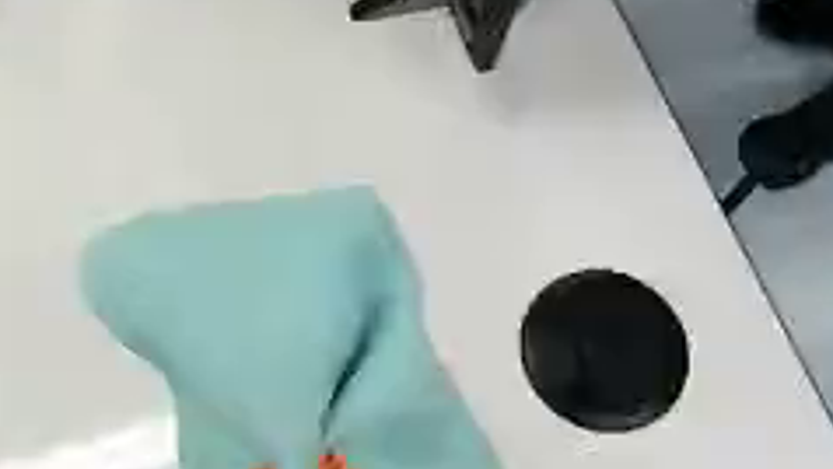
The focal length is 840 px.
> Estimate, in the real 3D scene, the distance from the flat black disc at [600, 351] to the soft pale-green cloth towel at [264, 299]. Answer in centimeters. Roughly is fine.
30 cm.
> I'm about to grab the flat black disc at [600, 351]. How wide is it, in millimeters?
90 mm.
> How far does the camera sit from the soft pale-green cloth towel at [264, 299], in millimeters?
206 mm.
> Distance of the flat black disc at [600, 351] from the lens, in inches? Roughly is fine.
18 in.
